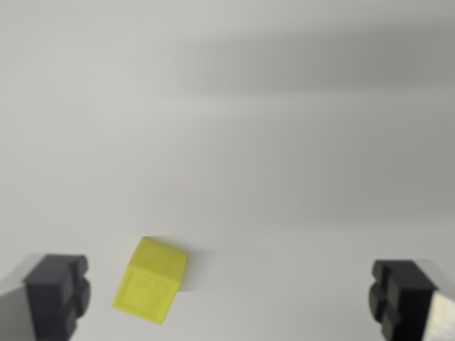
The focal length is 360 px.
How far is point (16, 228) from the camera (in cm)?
39.7
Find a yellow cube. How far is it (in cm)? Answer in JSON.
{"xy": [152, 278], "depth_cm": 35.4}
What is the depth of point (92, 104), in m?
0.353
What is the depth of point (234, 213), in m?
0.388
